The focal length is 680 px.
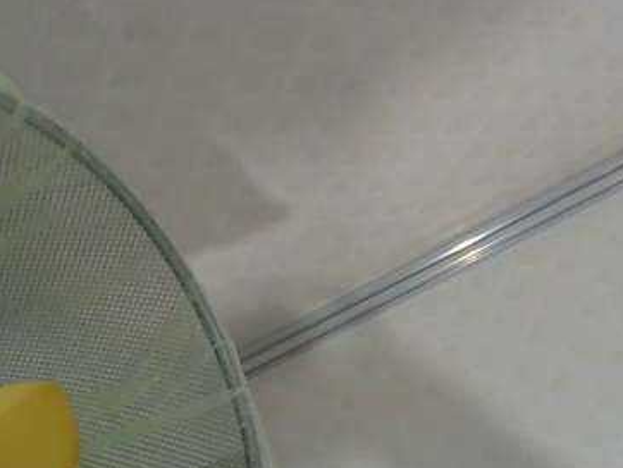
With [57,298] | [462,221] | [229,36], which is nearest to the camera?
[57,298]

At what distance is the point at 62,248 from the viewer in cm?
38.8

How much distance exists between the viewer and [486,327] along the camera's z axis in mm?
861

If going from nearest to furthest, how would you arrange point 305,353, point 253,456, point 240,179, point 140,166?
point 253,456 → point 140,166 → point 240,179 → point 305,353

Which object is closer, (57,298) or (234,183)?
(57,298)

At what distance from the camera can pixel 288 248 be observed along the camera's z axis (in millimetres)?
795

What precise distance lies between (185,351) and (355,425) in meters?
0.537

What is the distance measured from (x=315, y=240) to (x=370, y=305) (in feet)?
0.581

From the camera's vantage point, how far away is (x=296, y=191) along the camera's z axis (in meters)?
0.704

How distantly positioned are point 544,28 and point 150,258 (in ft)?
1.366

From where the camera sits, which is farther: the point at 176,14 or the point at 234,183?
the point at 234,183

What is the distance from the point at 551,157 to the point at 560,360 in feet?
0.817

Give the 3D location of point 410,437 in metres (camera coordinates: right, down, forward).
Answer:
(0.126, 0.257, 0.849)

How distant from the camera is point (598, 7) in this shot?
1.932ft

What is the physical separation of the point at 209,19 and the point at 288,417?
600mm

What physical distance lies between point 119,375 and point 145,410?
0.026m

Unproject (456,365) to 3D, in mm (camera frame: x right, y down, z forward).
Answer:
(188, 169, 859)

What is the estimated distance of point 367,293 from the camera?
925mm

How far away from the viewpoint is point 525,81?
0.655m

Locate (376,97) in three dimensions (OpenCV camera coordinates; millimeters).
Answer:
(60, -126, 615)

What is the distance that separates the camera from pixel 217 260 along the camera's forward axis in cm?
77.3

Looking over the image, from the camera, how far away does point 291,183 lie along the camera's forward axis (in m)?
0.690

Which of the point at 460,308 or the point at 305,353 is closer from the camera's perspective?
the point at 460,308
